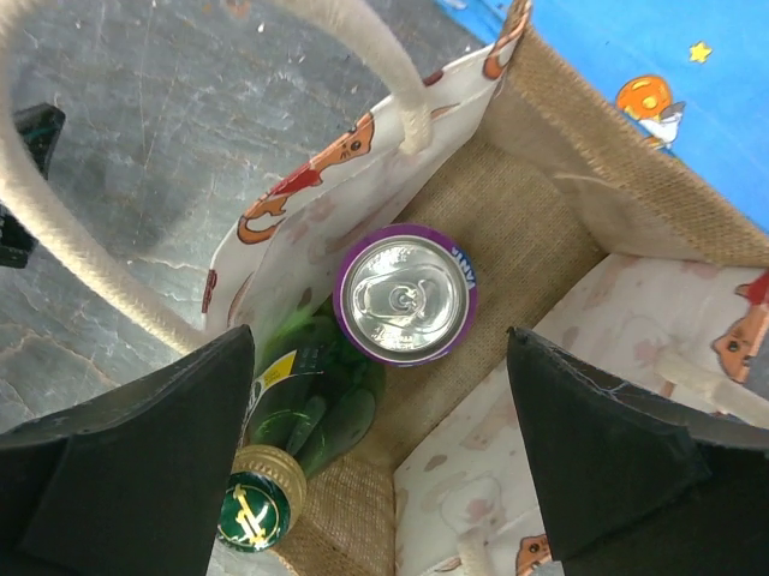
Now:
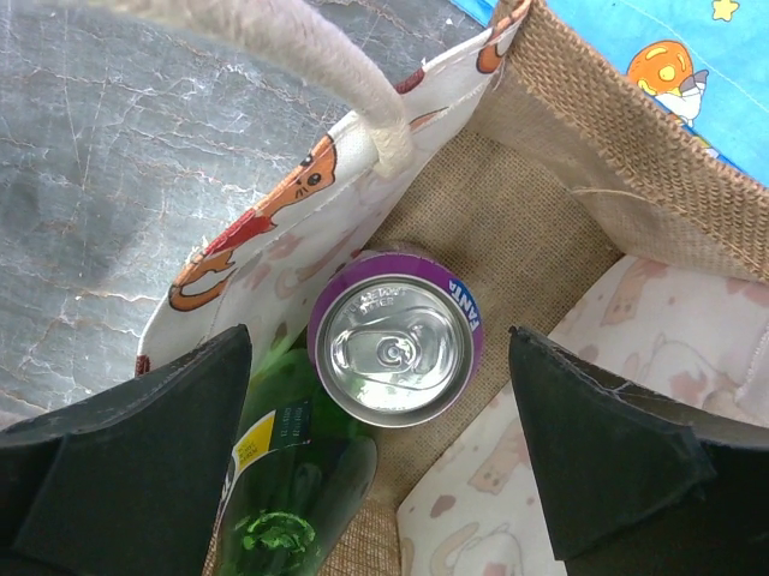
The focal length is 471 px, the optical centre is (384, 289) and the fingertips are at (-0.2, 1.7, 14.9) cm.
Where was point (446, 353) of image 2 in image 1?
[446, 304]
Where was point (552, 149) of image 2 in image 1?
[545, 154]
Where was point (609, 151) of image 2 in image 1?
[583, 145]
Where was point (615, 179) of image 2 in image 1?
[589, 170]
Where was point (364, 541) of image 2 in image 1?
[364, 487]
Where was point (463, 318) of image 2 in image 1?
[462, 277]
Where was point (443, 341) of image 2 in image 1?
[445, 294]
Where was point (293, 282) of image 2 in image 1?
[321, 252]
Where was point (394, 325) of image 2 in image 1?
[405, 278]
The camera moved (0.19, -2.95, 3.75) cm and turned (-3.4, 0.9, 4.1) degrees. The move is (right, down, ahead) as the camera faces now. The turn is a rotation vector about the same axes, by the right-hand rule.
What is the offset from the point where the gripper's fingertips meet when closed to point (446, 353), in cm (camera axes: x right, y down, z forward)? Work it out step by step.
Same point in image 1: (446, 304)
Lens distortion: small
With the camera's turn undone = (446, 304) rotated by (3.4, -0.9, -4.1) degrees = (438, 272)
Disparity in y = 272 - 353 = -81 px
Pixels from centre = 272 - 289 = -17 px
Depth = (focal length · move down - pixels from centre · move ahead) / disparity = (471 · (-2.95) - (-17) · 3.75) / (-81) = (-1389.45 - (-63.75)) / (-81) = -1325.7 / (-81) = 16.4 cm
Right of the camera = (x - centre x) · depth / focal length = (446 - 384) · 16.4 / 471 = 2.2 cm
Down from the camera = (y - centre y) · depth / focal length = (353 - 289) · 16.4 / 471 = 2.2 cm
From the fingertips = (right, down, depth) - fingertips = (2.2, 2.2, 16.4) - (-0.2, 1.7, 14.9) = (2.4, 0.5, 1.5) cm
Would closing now pinch that exact spot? maybe
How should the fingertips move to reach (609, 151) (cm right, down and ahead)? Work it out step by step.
Same point in image 1: (583, 145)
Lens distortion: small
With the camera's turn undone = (583, 145) rotated by (3.4, -0.9, -4.1) degrees = (566, 101)
Disparity in y = 101 - 151 = -50 px
Pixels from centre = 101 - 289 = -188 px
Depth = (focal length · move down - pixels from centre · move ahead) / disparity = (471 · (-2.95) - (-188) · 3.75) / (-50) = (-1389.45 - (-705)) / (-50) = -684.45 / (-50) = 13.7 cm
Right of the camera = (x - centre x) · depth / focal length = (609 - 384) · 13.7 / 471 = 6.5 cm
Down from the camera = (y - centre y) · depth / focal length = (151 - 289) · 13.7 / 471 = -4.0 cm
From the fingertips = (right, down, depth) - fingertips = (6.5, -4.0, 13.7) - (-0.2, 1.7, 14.9) = (6.7, -5.7, -1.2) cm
Would closing now pinch that exact spot? no
